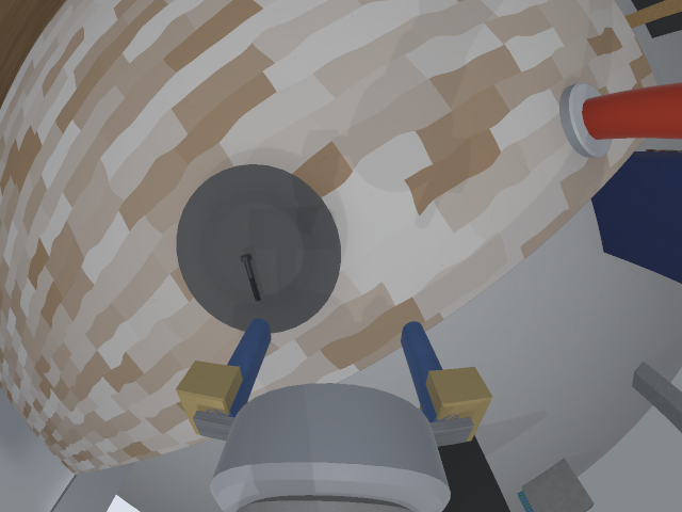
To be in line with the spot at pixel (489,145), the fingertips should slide 15 cm right.
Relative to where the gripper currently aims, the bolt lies 8 cm left and 1 cm up.
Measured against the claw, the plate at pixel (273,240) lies left.
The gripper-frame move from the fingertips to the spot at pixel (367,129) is 3 cm right, 14 cm up and 10 cm forward.
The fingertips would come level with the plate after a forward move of 9 cm.
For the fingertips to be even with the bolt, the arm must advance 8 cm.
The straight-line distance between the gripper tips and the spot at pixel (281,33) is 26 cm.
